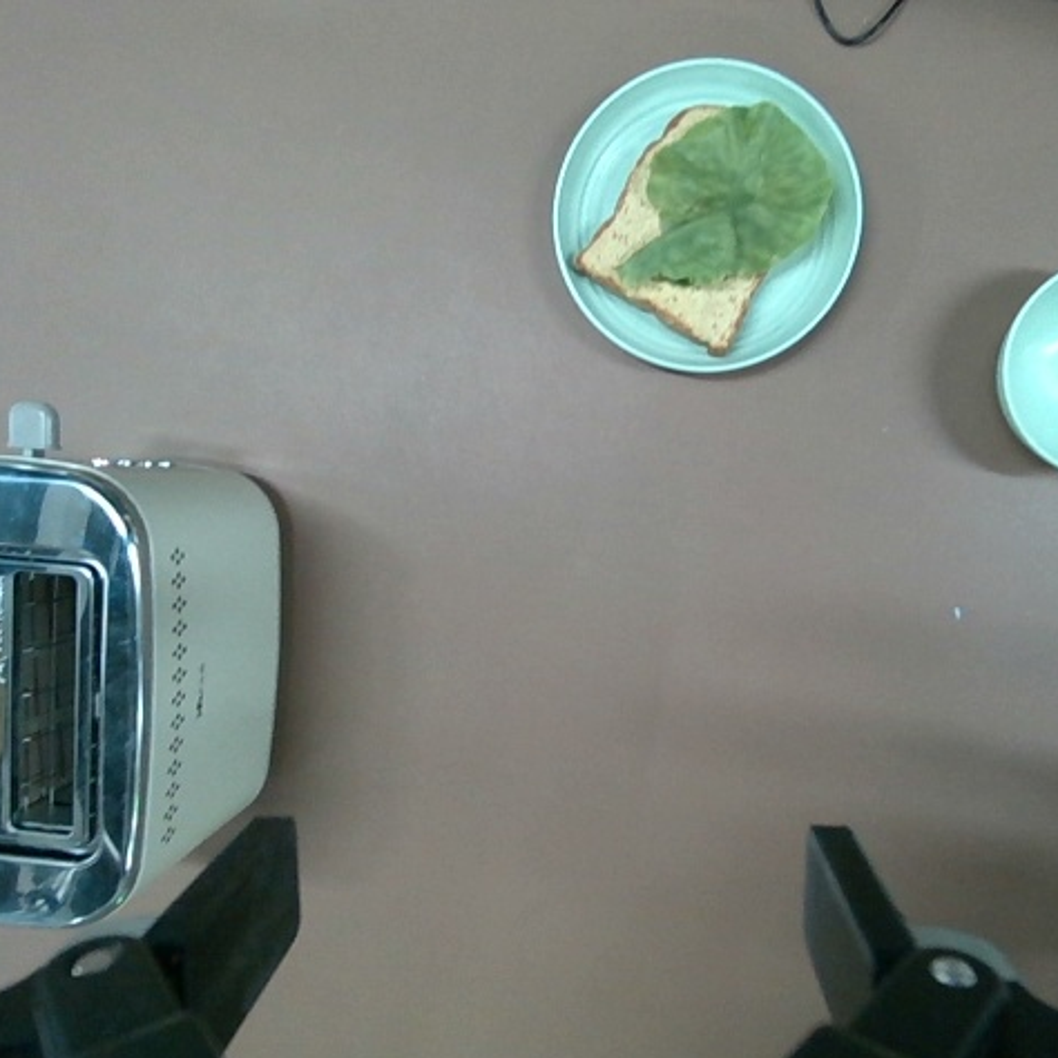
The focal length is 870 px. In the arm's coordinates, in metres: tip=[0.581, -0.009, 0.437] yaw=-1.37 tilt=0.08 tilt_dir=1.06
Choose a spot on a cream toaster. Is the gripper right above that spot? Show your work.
Cream toaster: pixel (199, 670)
Spot straight below the gripper: (634, 613)
Offset right in the image ≈ -0.252 m
Offset up in the image ≈ -0.019 m
Image right, in the arm's axes = (cos(yaw), sin(yaw)) = (cos(-1.37), sin(-1.37)) = (0.199, -0.980)
Image up, in the arm's axes = (-sin(yaw), cos(yaw)) = (0.980, 0.199)
Move = offset right * image right + offset up * image up = -0.252 * (0.199, -0.980) + (-0.019) * (0.980, 0.199) = (-0.069, 0.243) m
Goal = tip + move = (0.581, -0.009) + (-0.069, 0.243) = (0.512, 0.234) m
Distance to move = sqrt((-0.069)^2 + 0.243^2) = 0.253 m
Lined up (within 0.02 m)? 0.253 >= 0.02, so no
